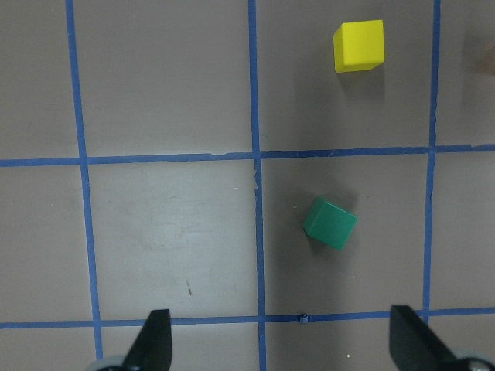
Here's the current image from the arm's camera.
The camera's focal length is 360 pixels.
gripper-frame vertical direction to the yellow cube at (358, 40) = up
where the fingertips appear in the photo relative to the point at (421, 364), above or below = above
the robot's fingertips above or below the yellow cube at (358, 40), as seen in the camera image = below
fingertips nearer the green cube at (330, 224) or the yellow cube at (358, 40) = green cube
